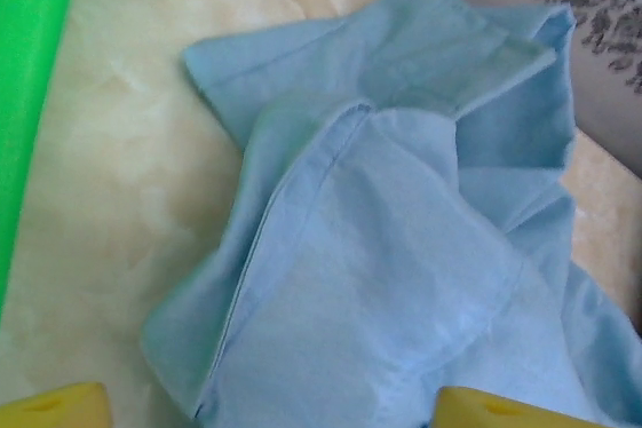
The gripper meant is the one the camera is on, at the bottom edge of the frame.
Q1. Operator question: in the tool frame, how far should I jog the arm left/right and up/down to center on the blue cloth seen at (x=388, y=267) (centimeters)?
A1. Right: 5.1cm, down: 2.4cm

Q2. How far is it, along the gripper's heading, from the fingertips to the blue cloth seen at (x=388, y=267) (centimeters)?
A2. About 10.3cm

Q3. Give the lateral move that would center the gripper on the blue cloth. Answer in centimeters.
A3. Right: 5.1cm

